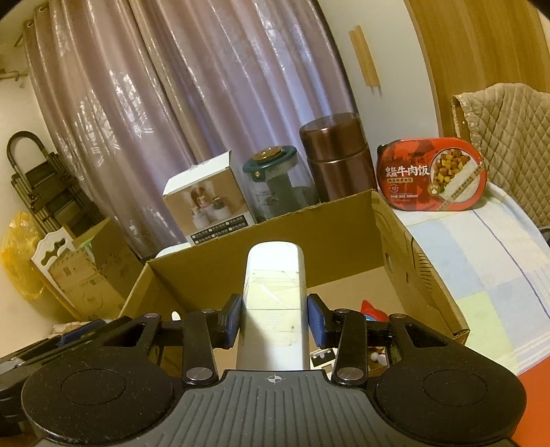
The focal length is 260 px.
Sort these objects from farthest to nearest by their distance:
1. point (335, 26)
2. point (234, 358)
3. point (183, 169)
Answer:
point (183, 169), point (335, 26), point (234, 358)

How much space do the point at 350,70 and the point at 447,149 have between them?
2.677 ft

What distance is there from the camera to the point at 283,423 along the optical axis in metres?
0.04

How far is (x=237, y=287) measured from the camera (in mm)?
372

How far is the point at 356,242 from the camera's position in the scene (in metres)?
0.33

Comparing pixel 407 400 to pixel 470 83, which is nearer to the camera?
pixel 407 400

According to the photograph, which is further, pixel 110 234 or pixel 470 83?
pixel 110 234

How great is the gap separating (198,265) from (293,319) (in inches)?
9.95

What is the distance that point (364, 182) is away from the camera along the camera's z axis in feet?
1.36

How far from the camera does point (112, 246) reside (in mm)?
1005

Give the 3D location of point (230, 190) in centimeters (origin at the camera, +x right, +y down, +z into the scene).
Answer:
(-7.6, -8.0, 42.3)

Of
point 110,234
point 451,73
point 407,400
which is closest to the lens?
point 407,400

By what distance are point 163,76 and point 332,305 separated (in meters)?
1.30

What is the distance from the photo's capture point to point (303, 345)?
11.7 cm

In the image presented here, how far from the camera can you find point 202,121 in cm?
119.5

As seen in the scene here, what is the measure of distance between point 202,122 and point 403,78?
1.01m

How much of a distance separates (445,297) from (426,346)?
0.331 ft

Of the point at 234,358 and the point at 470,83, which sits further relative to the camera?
the point at 470,83

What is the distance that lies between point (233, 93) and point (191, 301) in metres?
1.14

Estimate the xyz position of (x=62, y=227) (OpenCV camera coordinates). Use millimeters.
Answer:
(-1243, -64, 1121)

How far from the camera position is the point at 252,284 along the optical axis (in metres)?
0.14

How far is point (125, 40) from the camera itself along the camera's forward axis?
921mm

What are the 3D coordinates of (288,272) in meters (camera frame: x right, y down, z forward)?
(0.007, 0.020, 0.146)
